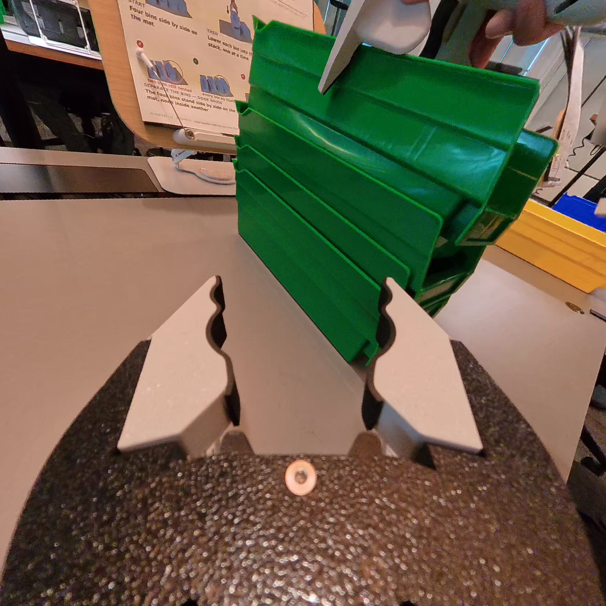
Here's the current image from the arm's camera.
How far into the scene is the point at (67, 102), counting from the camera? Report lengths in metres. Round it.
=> 1.33
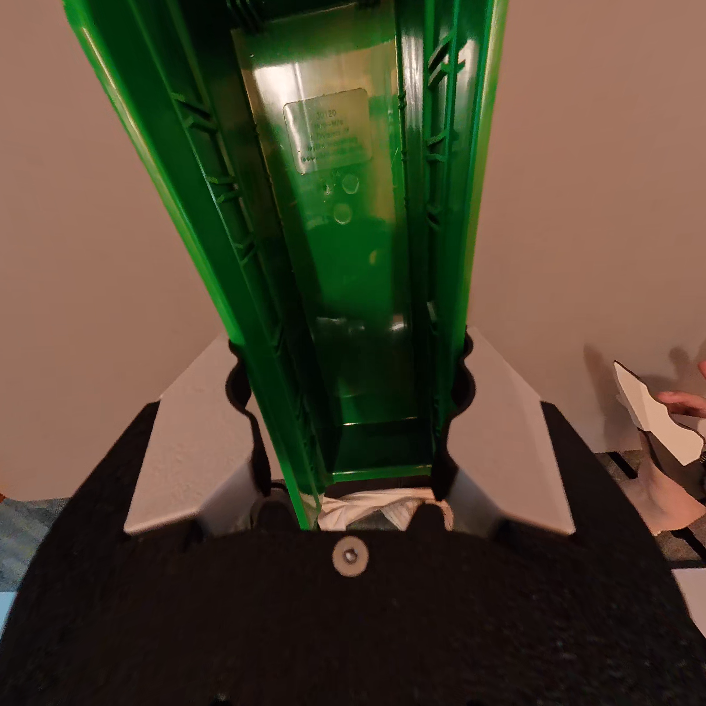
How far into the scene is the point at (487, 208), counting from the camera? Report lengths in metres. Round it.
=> 0.26
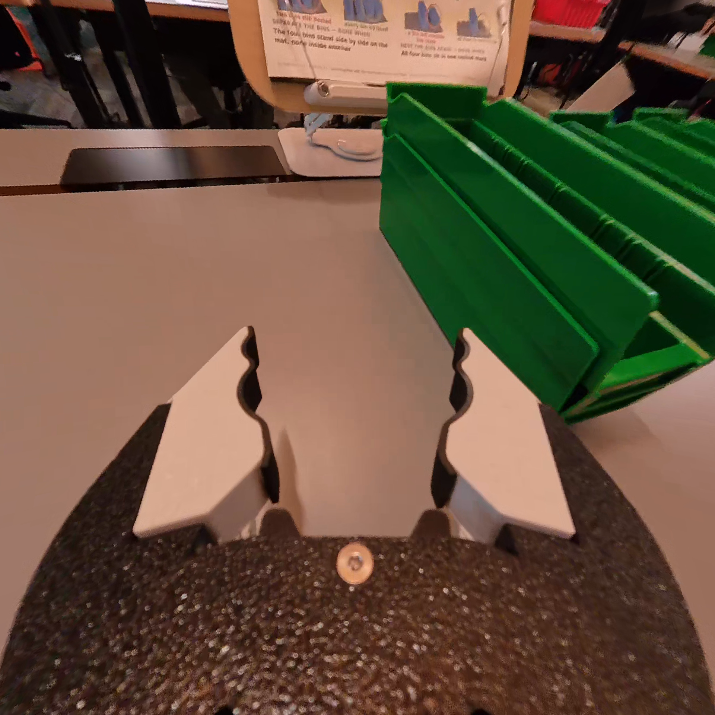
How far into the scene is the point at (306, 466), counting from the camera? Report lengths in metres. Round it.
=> 0.19
